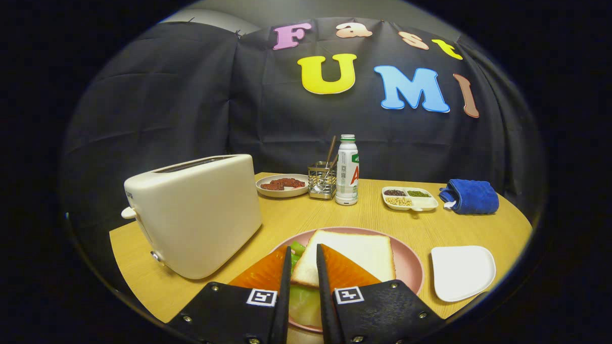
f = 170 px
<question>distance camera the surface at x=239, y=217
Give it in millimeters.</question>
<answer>Looks like 243 mm.</answer>
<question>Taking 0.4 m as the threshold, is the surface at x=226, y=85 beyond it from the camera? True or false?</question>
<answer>true</answer>
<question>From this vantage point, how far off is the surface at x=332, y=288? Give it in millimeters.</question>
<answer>Roughly 71 mm.</answer>
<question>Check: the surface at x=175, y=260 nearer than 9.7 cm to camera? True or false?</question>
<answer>false</answer>
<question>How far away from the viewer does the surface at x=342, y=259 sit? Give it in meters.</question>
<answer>It's 0.110 m away.</answer>
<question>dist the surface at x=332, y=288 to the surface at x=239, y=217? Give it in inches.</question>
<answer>Close to 8.3 in.</answer>
